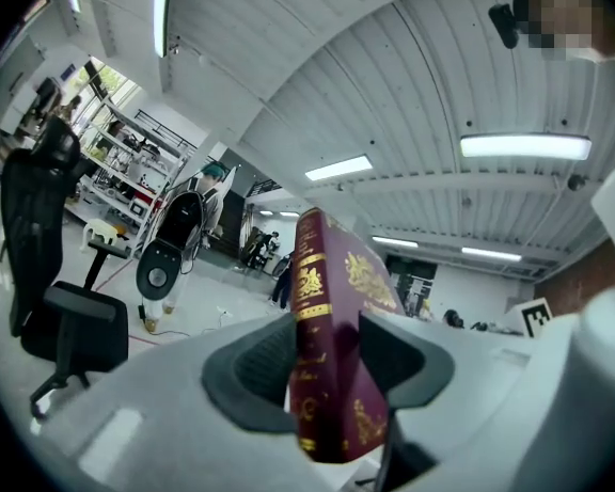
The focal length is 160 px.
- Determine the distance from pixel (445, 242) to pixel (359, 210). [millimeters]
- Approximately 2168 millimeters
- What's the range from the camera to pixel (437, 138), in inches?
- Approximately 46.9 inches
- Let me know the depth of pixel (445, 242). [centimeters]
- Approximately 283.3 centimeters
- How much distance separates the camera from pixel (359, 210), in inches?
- Approximately 148.9 inches
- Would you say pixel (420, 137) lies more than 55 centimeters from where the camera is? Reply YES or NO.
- YES
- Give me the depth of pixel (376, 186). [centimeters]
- Approximately 236.0 centimeters
